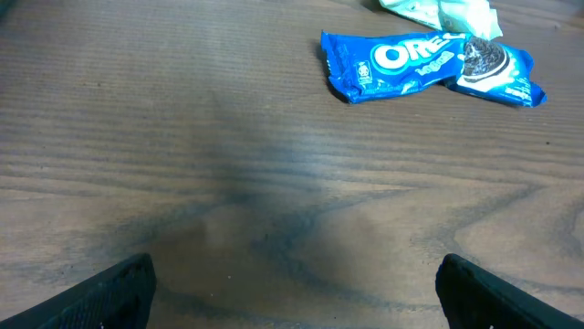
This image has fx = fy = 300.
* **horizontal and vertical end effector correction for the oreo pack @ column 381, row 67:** Right 0.065 m / up 0.041 m
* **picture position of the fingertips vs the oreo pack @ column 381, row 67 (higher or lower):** Lower
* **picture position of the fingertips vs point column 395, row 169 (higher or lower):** Lower
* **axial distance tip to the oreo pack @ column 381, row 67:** 0.155 m
